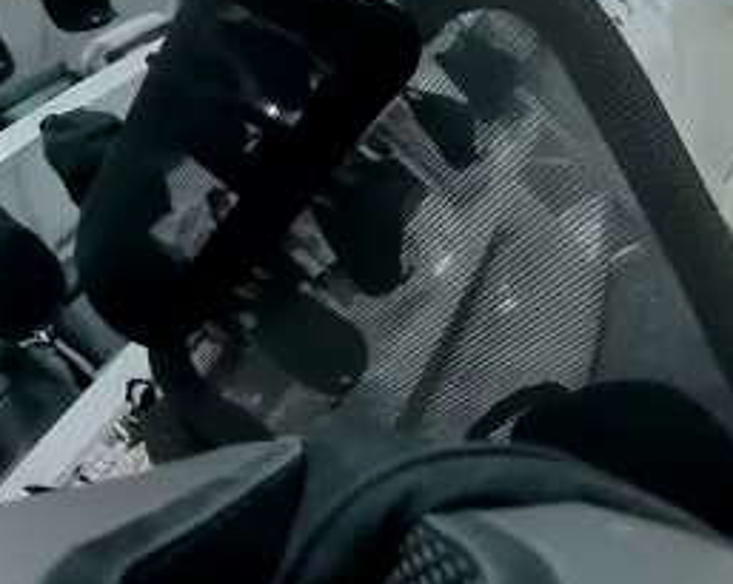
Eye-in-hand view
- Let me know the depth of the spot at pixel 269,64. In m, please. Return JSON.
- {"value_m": 0.245}
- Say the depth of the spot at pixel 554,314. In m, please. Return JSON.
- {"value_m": 0.296}
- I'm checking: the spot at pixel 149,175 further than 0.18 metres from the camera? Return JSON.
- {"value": true}
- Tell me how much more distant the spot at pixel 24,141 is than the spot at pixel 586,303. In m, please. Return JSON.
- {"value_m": 0.278}
